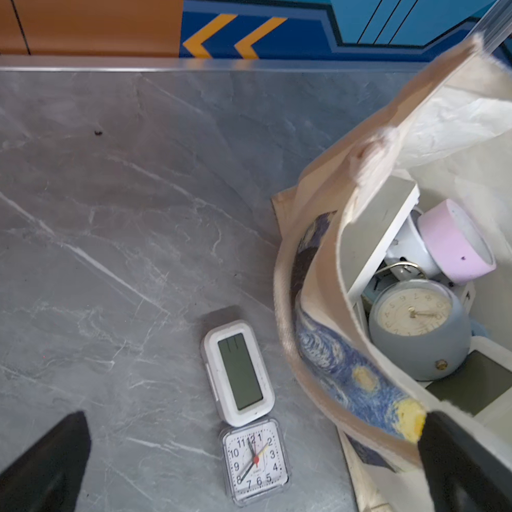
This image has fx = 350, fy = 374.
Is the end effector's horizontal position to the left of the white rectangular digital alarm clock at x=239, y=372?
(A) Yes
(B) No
(B)
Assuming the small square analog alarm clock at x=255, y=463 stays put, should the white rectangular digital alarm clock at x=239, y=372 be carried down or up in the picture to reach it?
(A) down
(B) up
(A)
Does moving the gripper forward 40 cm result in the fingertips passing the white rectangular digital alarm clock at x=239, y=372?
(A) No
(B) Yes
(B)
